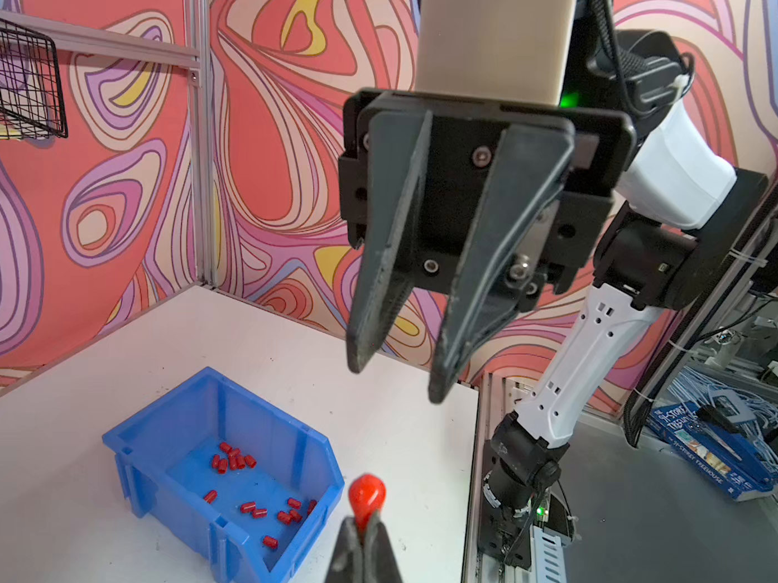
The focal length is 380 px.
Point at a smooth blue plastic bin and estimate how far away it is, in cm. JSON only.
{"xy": [164, 444], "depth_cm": 49.5}
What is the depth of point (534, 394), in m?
0.491
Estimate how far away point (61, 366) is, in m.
0.639
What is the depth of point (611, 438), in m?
0.740
